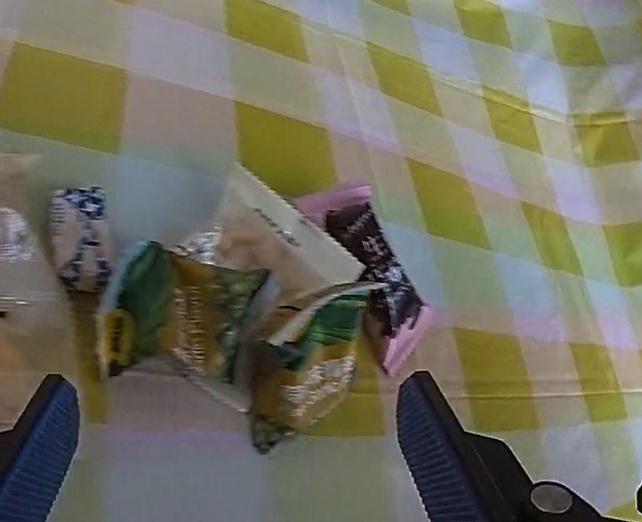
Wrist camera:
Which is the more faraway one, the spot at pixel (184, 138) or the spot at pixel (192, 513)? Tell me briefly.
The spot at pixel (184, 138).
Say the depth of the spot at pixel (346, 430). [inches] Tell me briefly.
Its depth is about 8.7 in.
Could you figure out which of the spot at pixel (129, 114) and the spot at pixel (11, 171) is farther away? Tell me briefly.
I'd go with the spot at pixel (129, 114).
